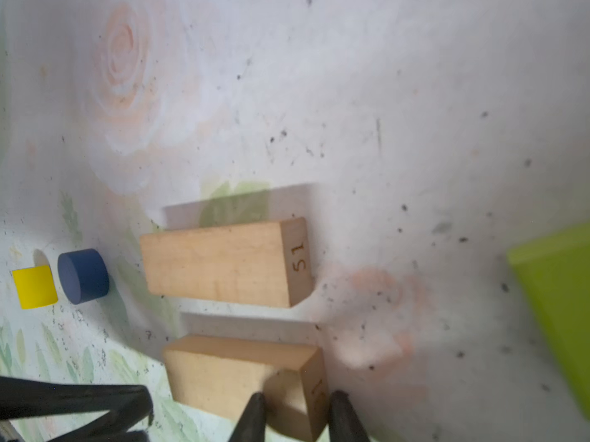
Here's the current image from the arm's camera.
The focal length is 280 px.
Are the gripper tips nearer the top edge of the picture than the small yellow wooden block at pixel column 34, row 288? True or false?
false
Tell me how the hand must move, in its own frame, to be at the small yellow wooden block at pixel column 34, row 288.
20.2cm to the left; 3.6cm down; 12.3cm forward
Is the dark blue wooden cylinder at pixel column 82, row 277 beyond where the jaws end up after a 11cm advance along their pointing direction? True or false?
false
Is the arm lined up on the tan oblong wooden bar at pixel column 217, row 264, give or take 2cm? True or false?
false
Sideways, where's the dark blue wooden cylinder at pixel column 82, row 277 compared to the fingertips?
12.1cm to the left
